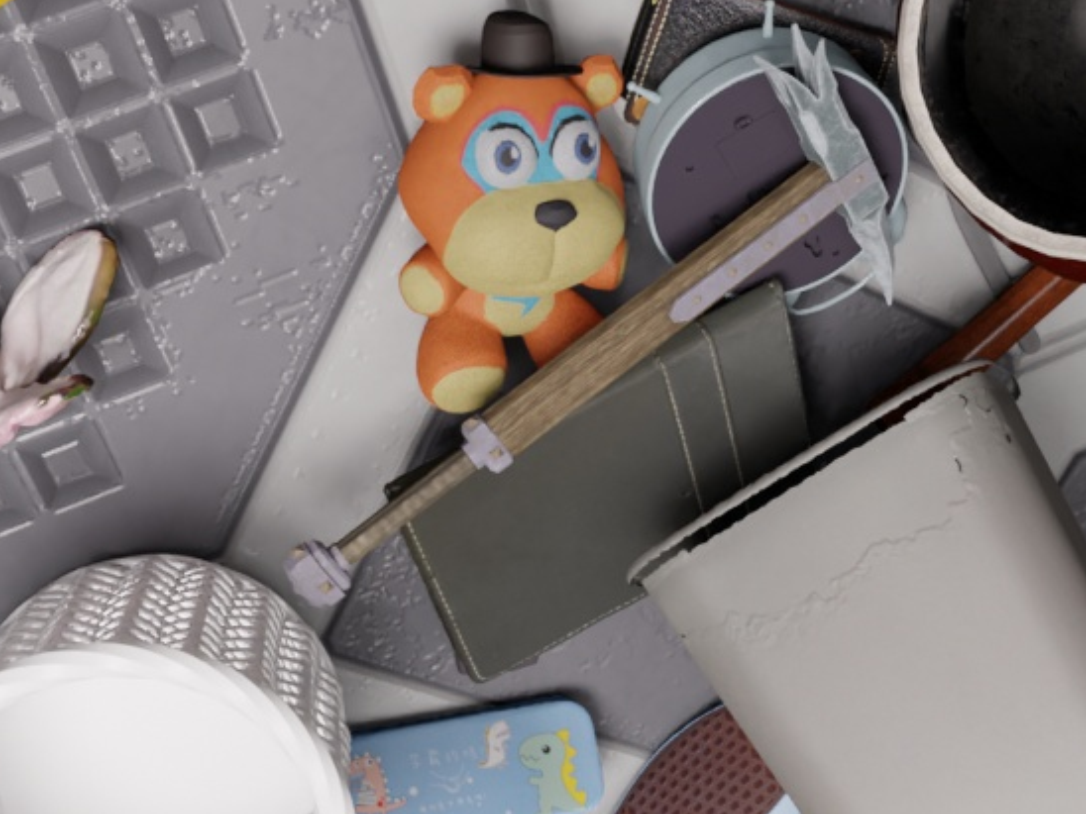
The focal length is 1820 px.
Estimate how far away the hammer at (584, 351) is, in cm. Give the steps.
Edges: (284, 567), (896, 197)
True size across the line of sight ≈ 31.4 cm
Size in pixels = √((896 − 284)² + (567 − 197)²) = 715 px
Depth = focal length × true size ÷ size in pixels = 1820 × 31.4 ÷ 715 = 79.9 cm
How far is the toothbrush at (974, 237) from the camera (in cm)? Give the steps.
Edges: (915, 148), (1028, 270)
True size across the line of sight ≈ 8.5 cm
Size in pixels = √((1028 − 915)² + (270 − 148)²) = 166 px
Depth = focal length × true size ÷ size in pixels = 1820 × 8.5 ÷ 166 = 93.2 cm
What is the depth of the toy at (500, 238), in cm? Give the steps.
Edges: (493, 12), (493, 401)
True size across the line of sight ≈ 17.4 cm
Size in pixels = 401 − 12 = 389 px
Depth = focal length × true size ÷ size in pixels = 1820 × 17.4 ÷ 389 = 81.4 cm
